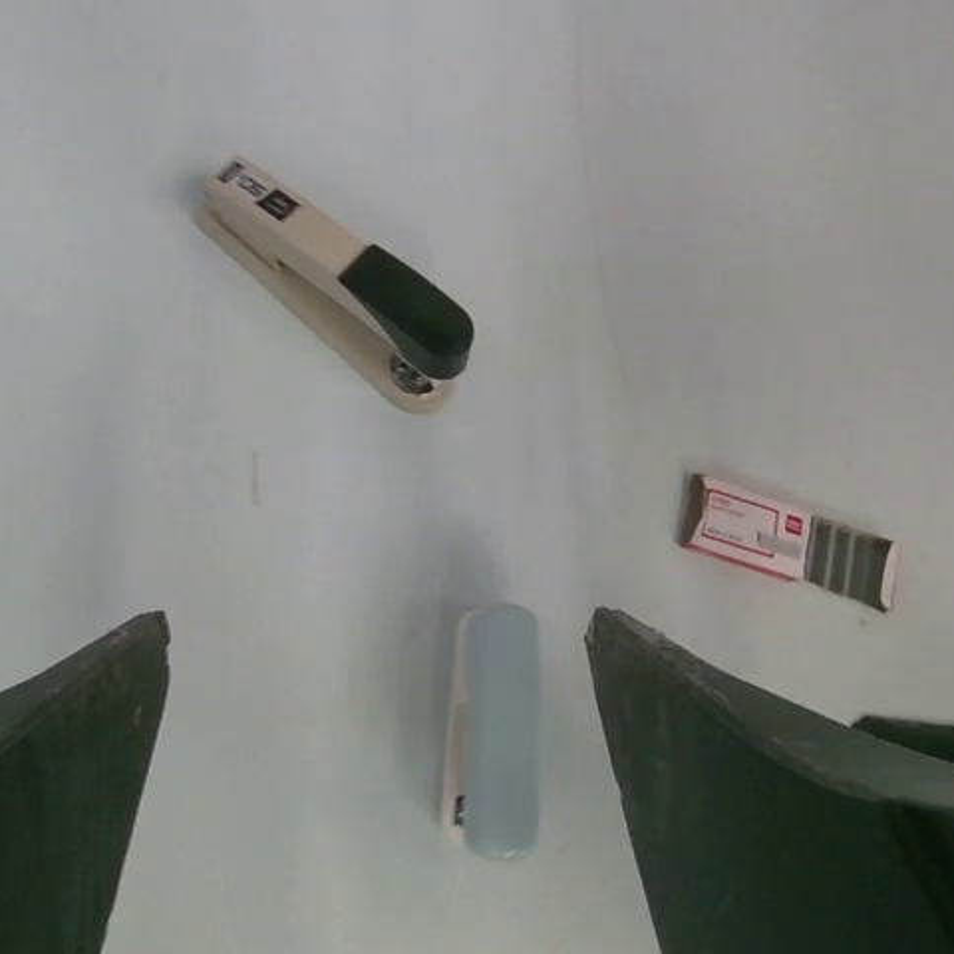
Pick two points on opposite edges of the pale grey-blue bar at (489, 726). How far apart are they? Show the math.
Real size ≈ 11.1 cm
Edge pixels: (489, 607), (489, 857)
Apparent size = 857 - 607 = 250 px
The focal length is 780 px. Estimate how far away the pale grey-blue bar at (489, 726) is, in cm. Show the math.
Depth = focal length × real size / apparent size = 780 × 11.1 / 250 = 34.6 cm
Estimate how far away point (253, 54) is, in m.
0.389
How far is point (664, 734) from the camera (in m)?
0.112
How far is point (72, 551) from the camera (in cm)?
33.6
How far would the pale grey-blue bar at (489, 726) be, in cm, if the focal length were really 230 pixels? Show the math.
Depth = focal length × real size / apparent size = 230 × 11.1 / 250 = 10.2 cm
